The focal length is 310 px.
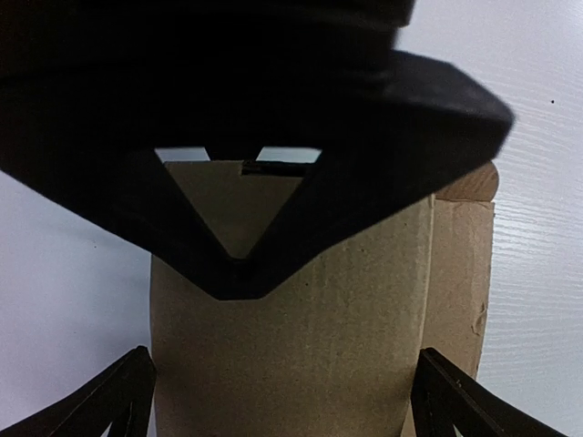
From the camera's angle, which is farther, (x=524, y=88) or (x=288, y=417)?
(x=524, y=88)

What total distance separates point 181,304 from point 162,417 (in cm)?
5.0

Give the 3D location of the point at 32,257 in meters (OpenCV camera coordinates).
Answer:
(-0.184, 0.032, 0.175)

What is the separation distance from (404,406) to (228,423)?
0.205ft

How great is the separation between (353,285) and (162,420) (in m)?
0.090

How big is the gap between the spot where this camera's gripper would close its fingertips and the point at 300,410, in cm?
1.6

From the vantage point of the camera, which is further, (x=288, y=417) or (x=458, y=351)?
(x=458, y=351)

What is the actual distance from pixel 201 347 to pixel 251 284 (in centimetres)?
3.9

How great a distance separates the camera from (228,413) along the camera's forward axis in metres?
0.093

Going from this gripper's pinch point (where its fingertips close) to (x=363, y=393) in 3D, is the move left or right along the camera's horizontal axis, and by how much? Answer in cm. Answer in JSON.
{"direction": "right", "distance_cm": 2.7}

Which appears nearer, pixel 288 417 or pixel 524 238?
pixel 288 417

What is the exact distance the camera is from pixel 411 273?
9.3cm

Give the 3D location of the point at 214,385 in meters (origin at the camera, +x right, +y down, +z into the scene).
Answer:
(-0.024, 0.060, 0.095)

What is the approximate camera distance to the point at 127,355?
85 millimetres

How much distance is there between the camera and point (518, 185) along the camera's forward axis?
131mm

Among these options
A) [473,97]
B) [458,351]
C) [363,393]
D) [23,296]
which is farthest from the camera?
[23,296]

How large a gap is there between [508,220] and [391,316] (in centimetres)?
9.5

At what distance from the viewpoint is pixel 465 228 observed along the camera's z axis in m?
0.128

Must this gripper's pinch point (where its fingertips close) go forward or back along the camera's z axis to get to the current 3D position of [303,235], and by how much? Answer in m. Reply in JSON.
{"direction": "back", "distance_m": 0.037}

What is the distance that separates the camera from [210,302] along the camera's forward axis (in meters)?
0.098

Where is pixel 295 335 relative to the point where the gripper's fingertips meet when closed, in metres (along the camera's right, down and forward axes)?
(0.004, -0.013, 0.001)

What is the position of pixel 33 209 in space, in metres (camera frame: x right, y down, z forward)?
(-0.185, -0.002, 0.179)

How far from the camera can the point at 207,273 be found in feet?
0.224

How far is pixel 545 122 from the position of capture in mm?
131

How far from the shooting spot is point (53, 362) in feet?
0.539

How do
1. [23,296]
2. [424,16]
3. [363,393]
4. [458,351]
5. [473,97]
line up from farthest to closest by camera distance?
[23,296], [424,16], [458,351], [363,393], [473,97]

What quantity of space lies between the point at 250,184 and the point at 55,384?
218 mm
